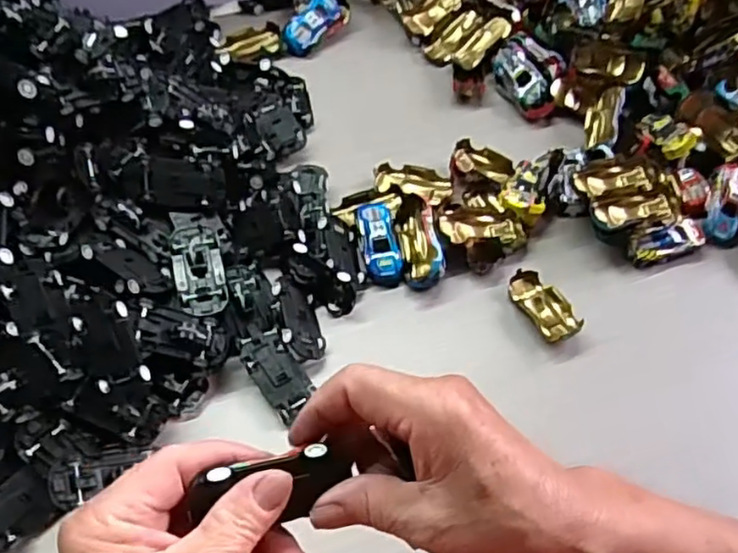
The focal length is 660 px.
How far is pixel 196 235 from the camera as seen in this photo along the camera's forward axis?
458 mm

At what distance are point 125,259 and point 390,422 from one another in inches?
10.41

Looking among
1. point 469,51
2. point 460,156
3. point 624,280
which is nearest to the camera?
point 624,280

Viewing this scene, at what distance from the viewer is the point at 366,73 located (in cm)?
63.3

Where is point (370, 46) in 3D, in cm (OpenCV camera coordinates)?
(0.6, -20.7, 65.2)

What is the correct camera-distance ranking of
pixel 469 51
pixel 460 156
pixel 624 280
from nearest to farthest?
pixel 624 280 → pixel 460 156 → pixel 469 51

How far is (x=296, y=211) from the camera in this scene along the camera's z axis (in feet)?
1.60

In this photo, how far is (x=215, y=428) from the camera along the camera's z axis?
426 mm

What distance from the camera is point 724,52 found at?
1.739ft

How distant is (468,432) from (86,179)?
344mm

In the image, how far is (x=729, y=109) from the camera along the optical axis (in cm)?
52.3

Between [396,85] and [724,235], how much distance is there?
310 mm

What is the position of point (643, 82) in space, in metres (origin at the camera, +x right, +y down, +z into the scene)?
(0.240, -0.165, 0.580)

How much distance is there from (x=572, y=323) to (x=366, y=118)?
25.9cm

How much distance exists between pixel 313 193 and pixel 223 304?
0.396 feet

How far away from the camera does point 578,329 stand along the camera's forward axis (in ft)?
1.47

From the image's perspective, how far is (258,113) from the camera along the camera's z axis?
57.5 centimetres

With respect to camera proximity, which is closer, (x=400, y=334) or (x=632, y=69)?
(x=400, y=334)

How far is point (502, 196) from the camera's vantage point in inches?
20.16

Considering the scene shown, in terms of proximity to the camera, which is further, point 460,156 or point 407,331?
point 460,156

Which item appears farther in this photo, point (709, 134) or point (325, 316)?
point (709, 134)

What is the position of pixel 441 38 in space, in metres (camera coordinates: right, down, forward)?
(0.070, -0.214, 0.645)

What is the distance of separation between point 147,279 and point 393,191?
0.19 metres
